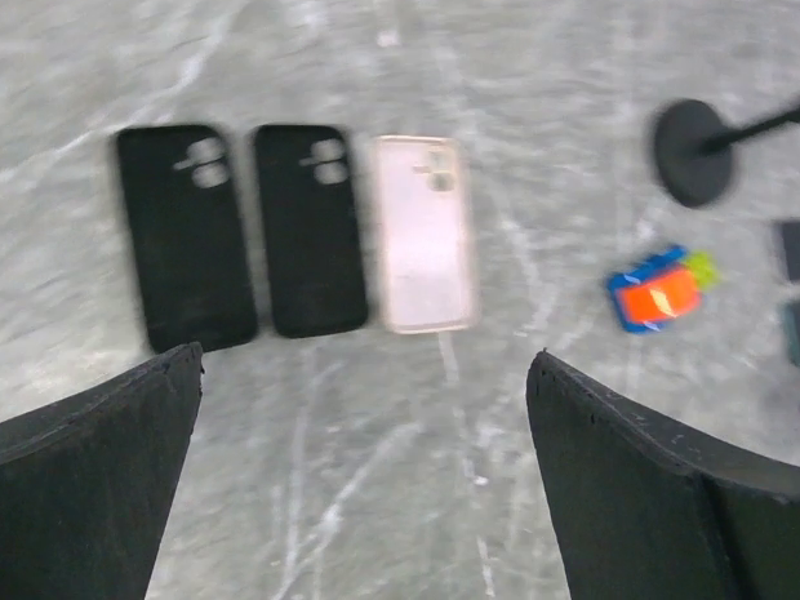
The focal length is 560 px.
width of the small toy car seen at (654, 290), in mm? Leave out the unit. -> 58
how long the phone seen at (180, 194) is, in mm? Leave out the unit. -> 153
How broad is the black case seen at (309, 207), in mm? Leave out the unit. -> 69
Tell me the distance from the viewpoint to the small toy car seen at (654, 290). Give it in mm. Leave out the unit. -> 458
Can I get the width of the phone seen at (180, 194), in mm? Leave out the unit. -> 71
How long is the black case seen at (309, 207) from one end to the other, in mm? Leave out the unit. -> 153
